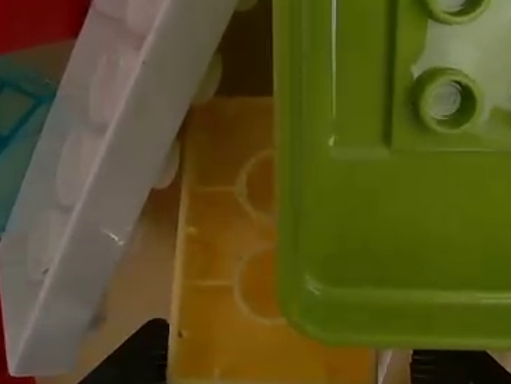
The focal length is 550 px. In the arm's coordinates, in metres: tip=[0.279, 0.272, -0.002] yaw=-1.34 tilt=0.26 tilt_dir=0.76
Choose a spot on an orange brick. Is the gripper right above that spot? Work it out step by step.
Orange brick: pixel (219, 290)
Spot straight below the gripper: (296, 346)
Error right in the image ≈ -0.011 m
Error up in the image ≈ 0.014 m
Image right, in the arm's axes = (cos(yaw), sin(yaw)) = (cos(-1.34), sin(-1.34)) = (0.229, -0.973)
Image up, in the arm's axes = (-sin(yaw), cos(yaw)) = (0.973, 0.229)
Move = error right × image right + error up × image up = -0.011 × (0.229, -0.973) + 0.014 × (0.973, 0.229) = (0.011, 0.014) m
New position = tip + move = (0.279, 0.272) + (0.011, 0.014) = (0.290, 0.286) m
Distance to move = √(0.011² + 0.014²) = 0.018 m
Lined up (within 0.02 m)? 0.018 < 0.02, so yes
